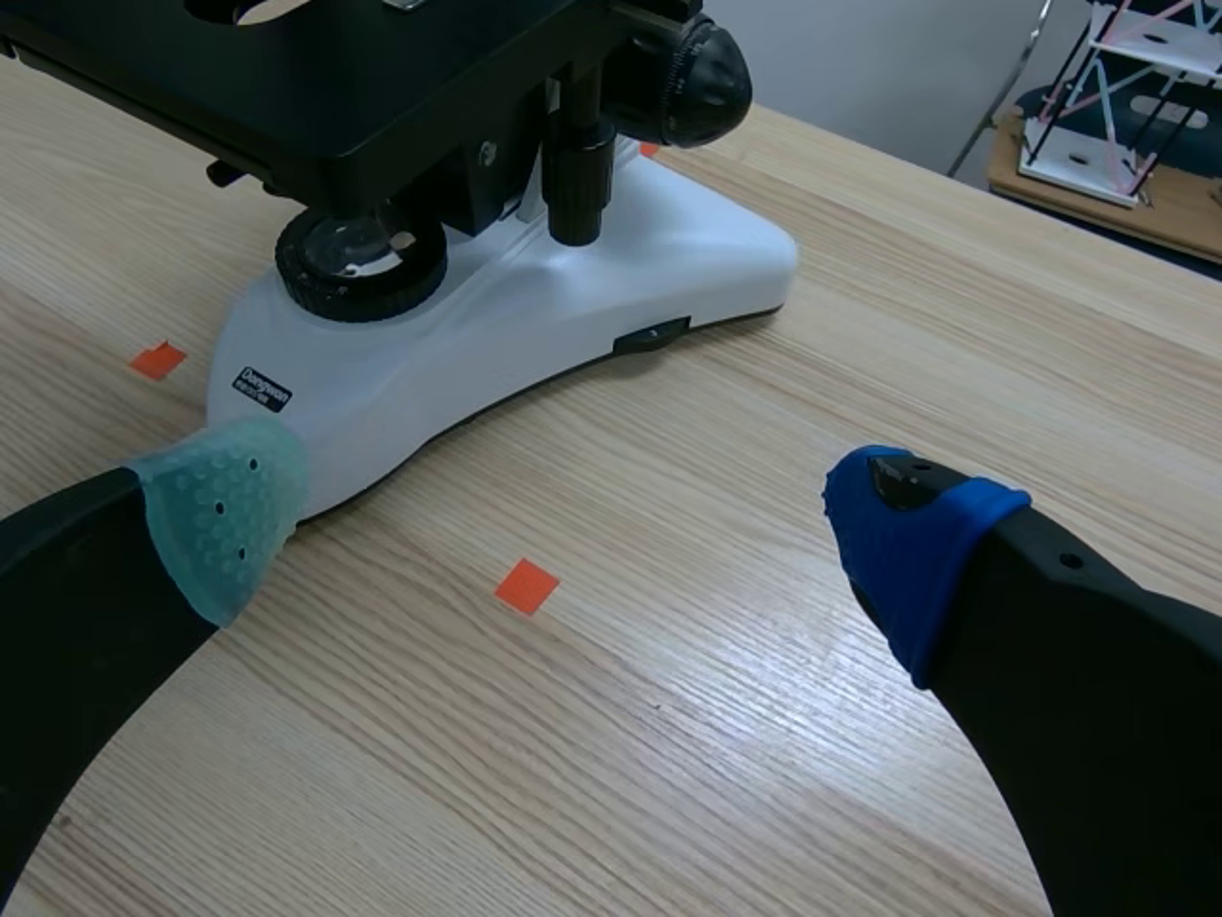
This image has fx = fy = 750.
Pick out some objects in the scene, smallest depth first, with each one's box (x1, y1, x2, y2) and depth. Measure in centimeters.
1. orange tape square: [496, 560, 559, 615]; 30.8 cm
2. orange tape square: [130, 342, 187, 382]; 35.6 cm
3. white rack: [1020, 0, 1222, 208]; 88.7 cm

